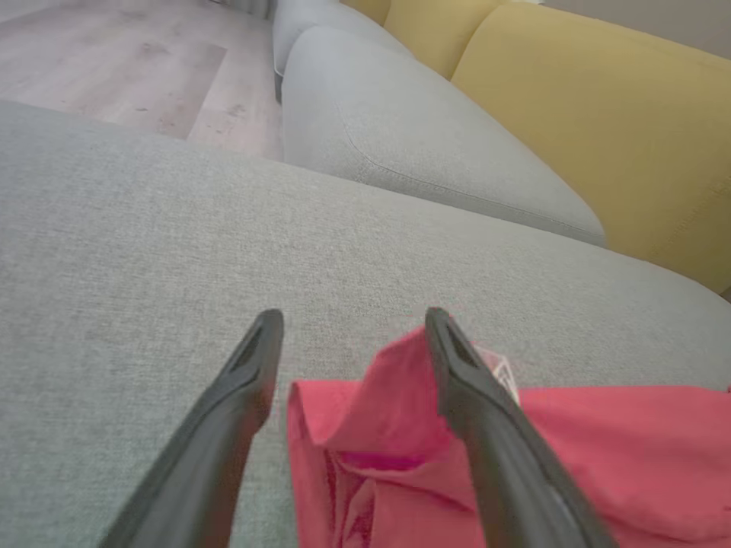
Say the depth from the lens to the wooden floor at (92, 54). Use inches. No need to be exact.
50 in
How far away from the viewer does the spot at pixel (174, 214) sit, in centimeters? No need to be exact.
21 cm
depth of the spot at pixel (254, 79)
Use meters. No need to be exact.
1.68 m
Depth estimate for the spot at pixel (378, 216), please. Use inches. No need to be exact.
12 in
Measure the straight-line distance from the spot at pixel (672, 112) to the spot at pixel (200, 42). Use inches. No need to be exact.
78 in
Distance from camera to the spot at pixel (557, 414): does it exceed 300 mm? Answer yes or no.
no
